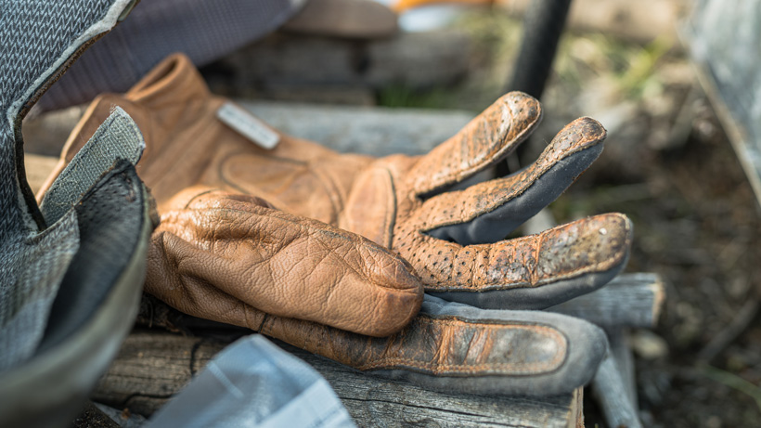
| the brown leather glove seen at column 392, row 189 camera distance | 27.4 cm. |
